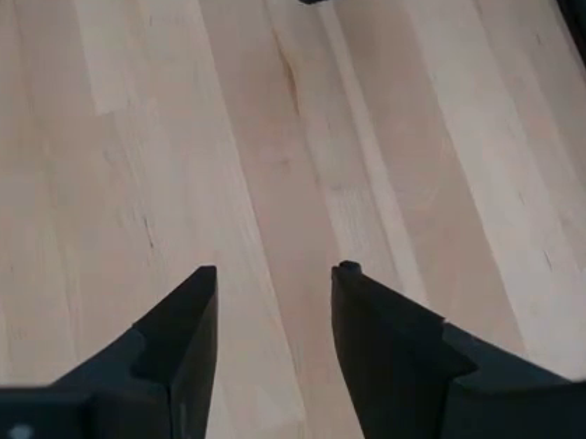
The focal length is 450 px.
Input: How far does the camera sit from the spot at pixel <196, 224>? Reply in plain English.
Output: The distance between the lens and the spot at pixel <196, 224> is 0.309 meters.
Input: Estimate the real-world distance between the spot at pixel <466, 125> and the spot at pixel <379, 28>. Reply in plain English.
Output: Measured in 3D, the distance from the spot at pixel <466, 125> to the spot at pixel <379, 28> is 0.092 meters.
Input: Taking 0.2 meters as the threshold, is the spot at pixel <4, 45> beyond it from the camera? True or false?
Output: true
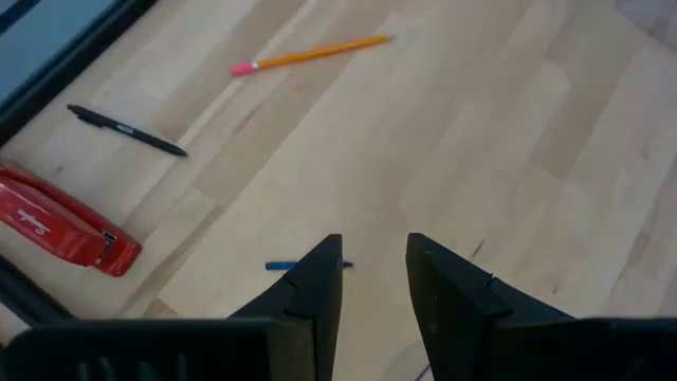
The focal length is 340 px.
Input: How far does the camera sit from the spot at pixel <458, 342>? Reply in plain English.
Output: The distance between the lens and the spot at pixel <458, 342> is 0.068 meters.
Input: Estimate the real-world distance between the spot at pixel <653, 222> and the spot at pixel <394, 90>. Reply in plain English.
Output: Measured in 3D, the distance from the spot at pixel <653, 222> to the spot at pixel <394, 90> is 0.326 meters.
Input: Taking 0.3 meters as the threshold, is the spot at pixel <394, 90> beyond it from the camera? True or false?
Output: true
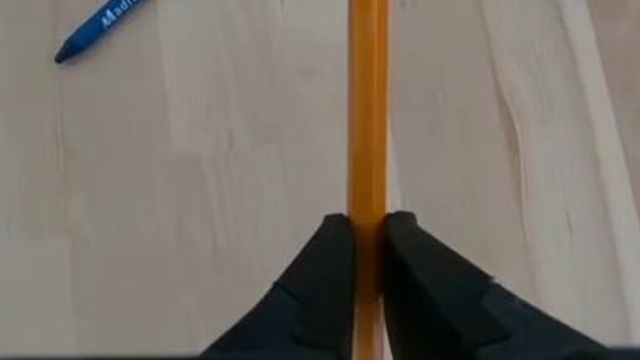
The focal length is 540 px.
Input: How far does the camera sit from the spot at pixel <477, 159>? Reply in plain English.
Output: The distance between the lens and the spot at pixel <477, 159> is 0.225 meters.
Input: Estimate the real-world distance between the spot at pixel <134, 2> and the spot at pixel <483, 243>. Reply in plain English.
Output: Measured in 3D, the distance from the spot at pixel <134, 2> to the spot at pixel <483, 243> is 0.185 meters.
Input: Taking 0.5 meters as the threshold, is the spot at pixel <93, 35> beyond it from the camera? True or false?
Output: false
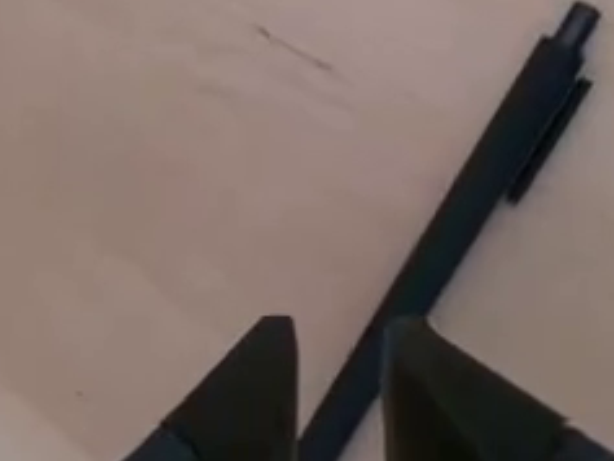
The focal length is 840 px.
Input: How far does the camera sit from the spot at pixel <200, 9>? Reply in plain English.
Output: The distance between the lens and the spot at pixel <200, 9> is 0.201 meters.
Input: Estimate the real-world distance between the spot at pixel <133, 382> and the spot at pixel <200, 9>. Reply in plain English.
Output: Measured in 3D, the distance from the spot at pixel <133, 382> to the spot at pixel <200, 9> is 0.095 meters.
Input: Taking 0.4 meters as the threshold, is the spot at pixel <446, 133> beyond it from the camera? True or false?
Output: false
